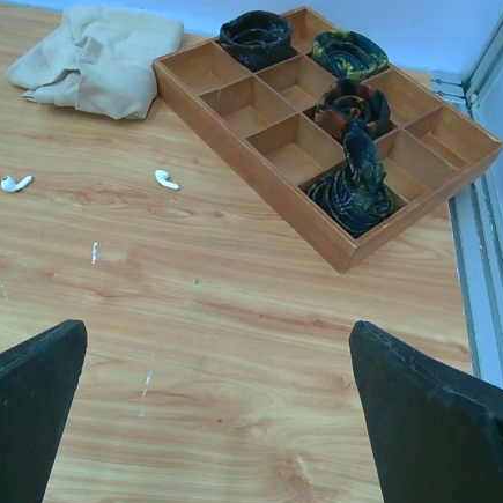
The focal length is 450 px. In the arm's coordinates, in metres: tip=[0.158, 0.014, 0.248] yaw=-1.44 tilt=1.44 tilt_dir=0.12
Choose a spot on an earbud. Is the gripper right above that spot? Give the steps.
Earbud: pixel (161, 174)
Going straight down, the gripper lands at: (201, 465)
Gap right in the picture ≈ -0.059 m
Gap up in the picture ≈ 0.303 m
Picture right, in the arm's axes = (cos(yaw), sin(yaw)) = (cos(-1.44), sin(-1.44)) = (0.130, -0.991)
Picture up, in the arm's axes = (-sin(yaw), cos(yaw)) = (0.991, 0.130)
Move = gap right · picture right + gap up · picture up = -0.059 · (0.130, -0.991) + 0.303 · (0.991, 0.130) = (0.293, 0.098) m
Target = tip + move = (0.158, 0.014) + (0.293, 0.098) = (0.451, 0.112) m
Distance to move = √(0.293² + 0.098²) = 0.309 m
Lined up (within 0.02 m)? 0.309 ≥ 0.02, so no
